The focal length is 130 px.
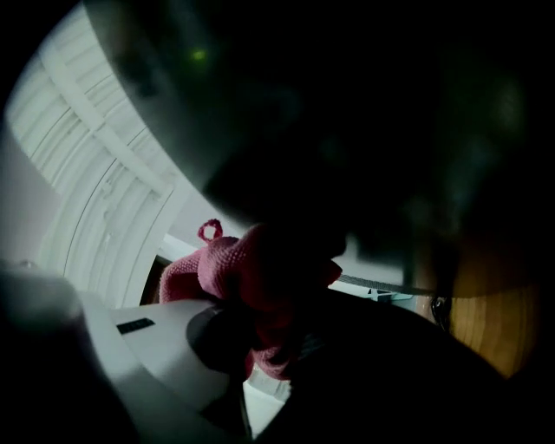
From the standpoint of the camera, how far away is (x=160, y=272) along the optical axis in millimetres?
1299

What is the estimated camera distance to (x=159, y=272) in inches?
50.77

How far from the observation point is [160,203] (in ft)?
3.896

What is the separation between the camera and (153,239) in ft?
3.706

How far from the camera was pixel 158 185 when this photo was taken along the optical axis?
1.136 metres
